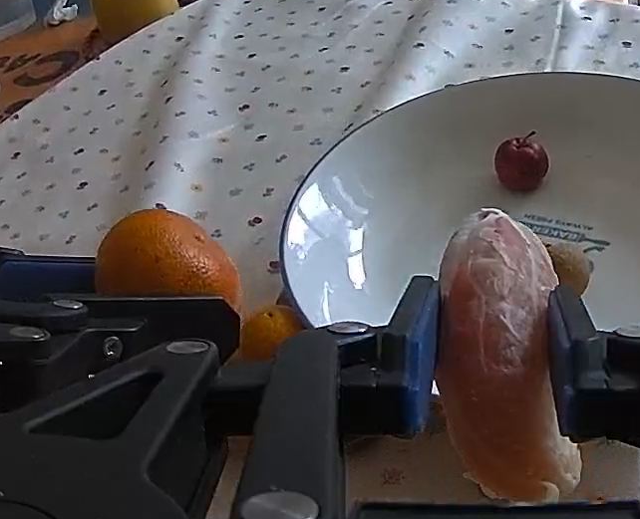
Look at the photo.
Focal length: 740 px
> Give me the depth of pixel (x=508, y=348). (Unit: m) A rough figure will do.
0.13 m
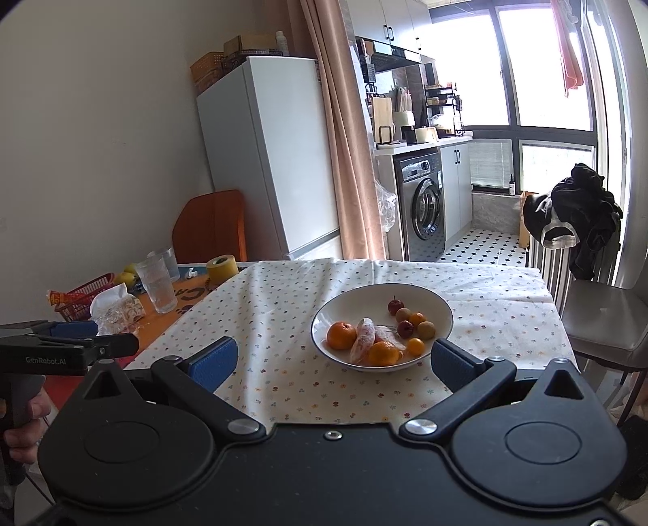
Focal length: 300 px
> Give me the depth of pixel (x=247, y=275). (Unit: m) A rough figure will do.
0.75 m
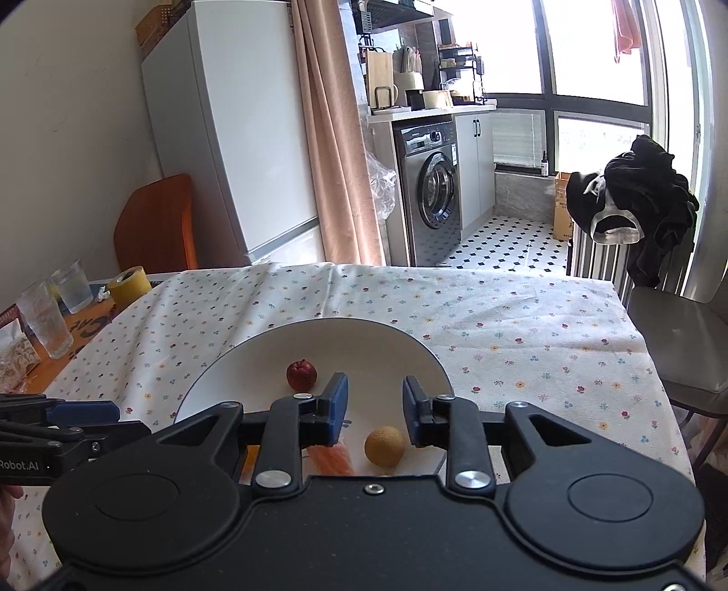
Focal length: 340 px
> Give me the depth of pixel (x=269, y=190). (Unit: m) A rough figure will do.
1.05 m
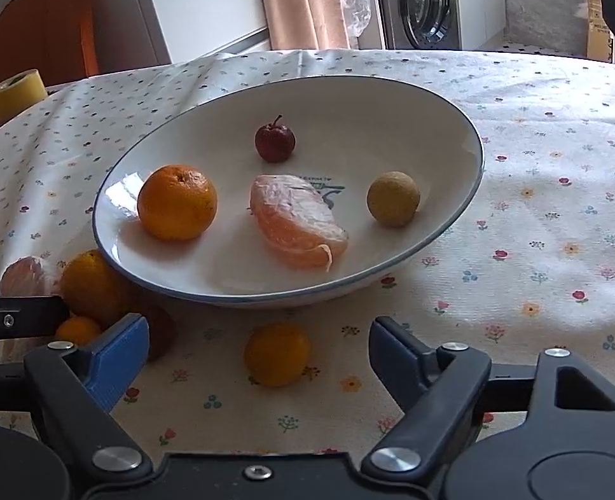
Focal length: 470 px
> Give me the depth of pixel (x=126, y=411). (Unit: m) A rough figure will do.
0.18 m
